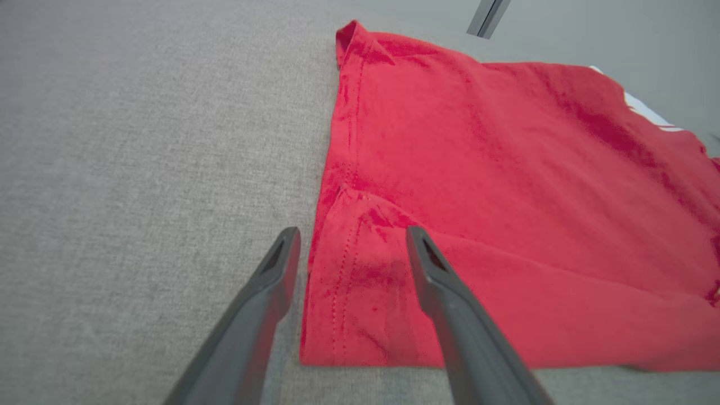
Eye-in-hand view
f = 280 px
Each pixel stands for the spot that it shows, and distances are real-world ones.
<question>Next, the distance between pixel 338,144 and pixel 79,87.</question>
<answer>The distance is about 16.5 centimeters.</answer>
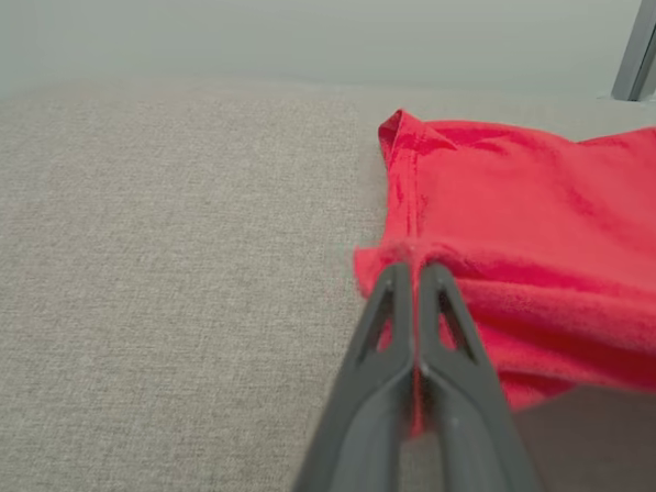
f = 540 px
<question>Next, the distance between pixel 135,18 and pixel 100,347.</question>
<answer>The distance is about 60.3 centimeters.</answer>
